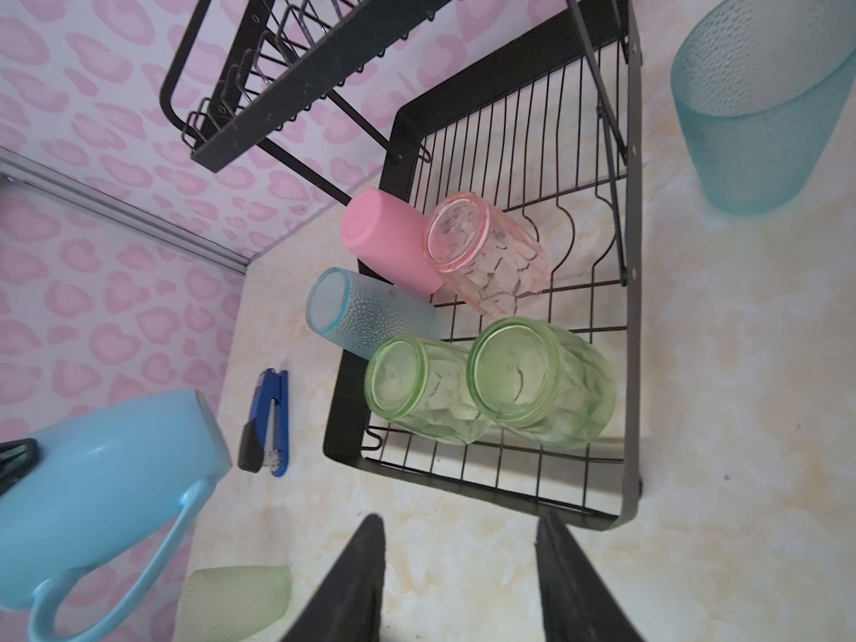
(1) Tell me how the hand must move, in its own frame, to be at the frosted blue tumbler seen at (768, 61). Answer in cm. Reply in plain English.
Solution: Move the gripper 19.0 cm right, 12.3 cm up and 19.7 cm forward.
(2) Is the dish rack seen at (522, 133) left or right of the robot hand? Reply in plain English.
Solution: Right, I think.
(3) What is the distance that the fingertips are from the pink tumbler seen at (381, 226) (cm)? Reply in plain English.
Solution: It measures 27.9 cm.
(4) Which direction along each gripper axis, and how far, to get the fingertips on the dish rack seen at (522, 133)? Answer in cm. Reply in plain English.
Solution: The fingertips will meet the dish rack seen at (522, 133) after a gripper-frame move of 8.1 cm right, 8.6 cm up and 40.1 cm forward.
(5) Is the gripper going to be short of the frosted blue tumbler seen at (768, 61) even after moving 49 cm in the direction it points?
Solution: No.
